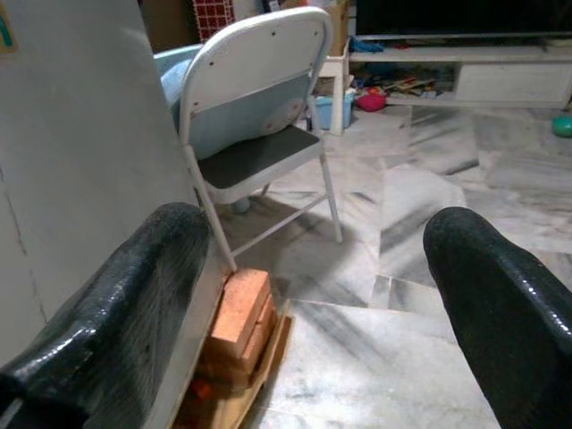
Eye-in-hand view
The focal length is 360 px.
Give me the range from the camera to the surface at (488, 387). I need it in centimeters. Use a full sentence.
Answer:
The distance from the camera to the surface at (488, 387) comes out to 8.0cm.
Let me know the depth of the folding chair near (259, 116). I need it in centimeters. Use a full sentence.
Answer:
The folding chair near (259, 116) lies at roughly 90.7cm from the camera.
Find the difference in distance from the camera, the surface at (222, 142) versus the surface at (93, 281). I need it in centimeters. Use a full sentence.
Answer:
From the camera, the surface at (222, 142) is more distant than the surface at (93, 281) by 82.6cm.
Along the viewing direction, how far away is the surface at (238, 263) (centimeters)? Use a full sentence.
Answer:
The range from the camera to the surface at (238, 263) is 114.1cm.
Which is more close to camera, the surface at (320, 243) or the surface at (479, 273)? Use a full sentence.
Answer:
Between the surface at (320, 243) and the surface at (479, 273), the lens is nearest to the surface at (479, 273).
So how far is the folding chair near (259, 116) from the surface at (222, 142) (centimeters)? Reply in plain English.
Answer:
Straight-line distance, the folding chair near (259, 116) to the surface at (222, 142): 11.5cm.
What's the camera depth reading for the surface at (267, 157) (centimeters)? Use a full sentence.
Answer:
The camera sees the surface at (267, 157) at a depth of 92.0cm.
